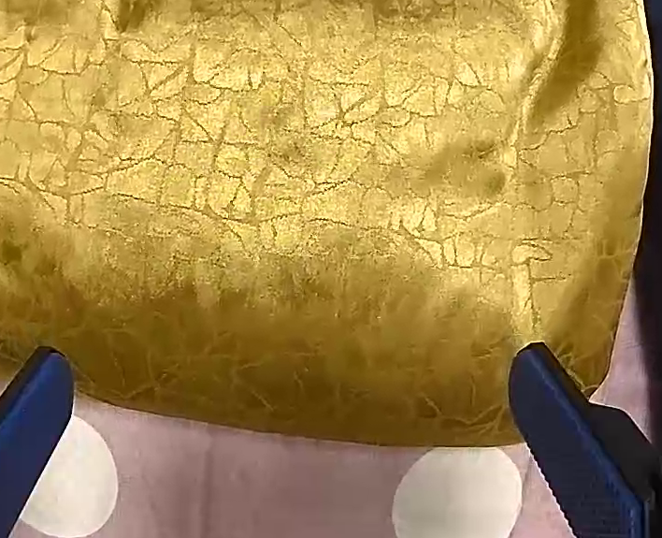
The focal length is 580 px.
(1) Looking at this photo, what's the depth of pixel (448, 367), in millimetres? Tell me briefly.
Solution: In camera coordinates, pixel (448, 367) has a depth of 203 millimetres.
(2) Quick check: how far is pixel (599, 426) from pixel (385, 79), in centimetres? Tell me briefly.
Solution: Measured point to point, pixel (599, 426) and pixel (385, 79) are 14.3 centimetres apart.
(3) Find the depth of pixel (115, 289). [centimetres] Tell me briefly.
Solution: In this image, the depth of pixel (115, 289) is roughly 18.3 centimetres.
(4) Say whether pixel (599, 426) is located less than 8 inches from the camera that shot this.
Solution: Yes
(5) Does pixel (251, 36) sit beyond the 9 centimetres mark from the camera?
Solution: Yes
